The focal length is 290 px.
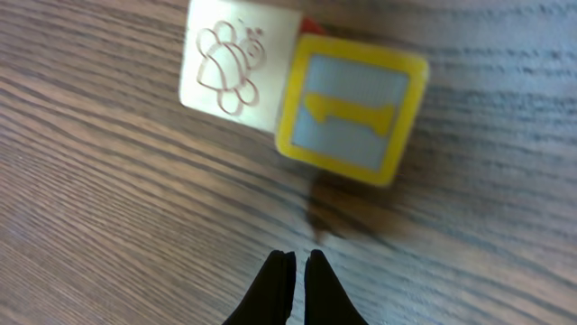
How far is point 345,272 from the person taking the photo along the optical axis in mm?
110

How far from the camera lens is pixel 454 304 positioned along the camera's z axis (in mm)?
100

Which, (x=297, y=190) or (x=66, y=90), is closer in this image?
(x=297, y=190)

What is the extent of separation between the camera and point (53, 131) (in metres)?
0.147

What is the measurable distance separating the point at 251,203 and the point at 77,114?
0.097 m

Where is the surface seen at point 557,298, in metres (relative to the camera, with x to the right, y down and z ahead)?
(0.083, 0.042, 0.090)

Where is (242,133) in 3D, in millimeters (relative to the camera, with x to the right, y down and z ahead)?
(-18, -11, 112)

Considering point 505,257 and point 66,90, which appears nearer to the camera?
point 505,257

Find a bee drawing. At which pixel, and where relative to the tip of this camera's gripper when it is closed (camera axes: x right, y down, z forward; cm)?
(229, 67), offset (-1.4, -5.8, -2.1)

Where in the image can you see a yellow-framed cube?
(351,110)

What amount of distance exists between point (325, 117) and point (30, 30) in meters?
0.156

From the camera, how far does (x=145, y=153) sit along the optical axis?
5.11 inches

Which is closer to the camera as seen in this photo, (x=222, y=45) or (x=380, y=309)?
(x=222, y=45)

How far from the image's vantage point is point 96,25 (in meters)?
0.124

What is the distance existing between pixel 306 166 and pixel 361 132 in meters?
0.041

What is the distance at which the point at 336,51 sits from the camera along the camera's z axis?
2.59 inches

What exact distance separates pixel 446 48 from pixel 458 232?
57 millimetres

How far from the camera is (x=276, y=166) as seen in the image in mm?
110

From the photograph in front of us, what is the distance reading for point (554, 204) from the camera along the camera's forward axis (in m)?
0.084
